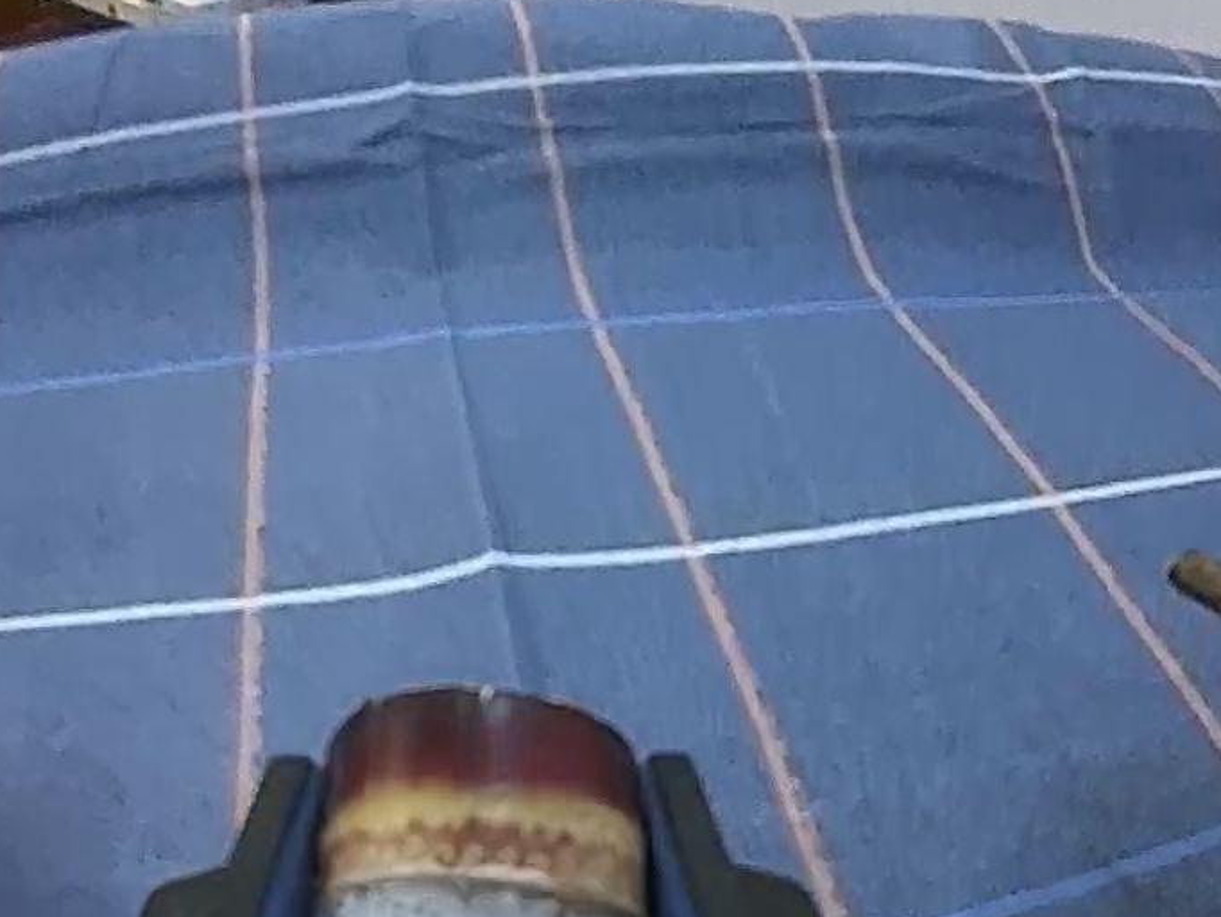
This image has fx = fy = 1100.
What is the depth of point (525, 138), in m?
0.317
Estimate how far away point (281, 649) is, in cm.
20.3
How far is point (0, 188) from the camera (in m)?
0.308
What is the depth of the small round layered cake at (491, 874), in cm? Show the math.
Actual span ≈ 3.1 cm
Endpoints: (316, 863), (647, 885)
Span in the image = √((647 - 316)² + (885 - 863)²) = 332 px
Distance = focal length × actual span / span in the image = 1100 × 3.1 / 332 = 10.3 cm
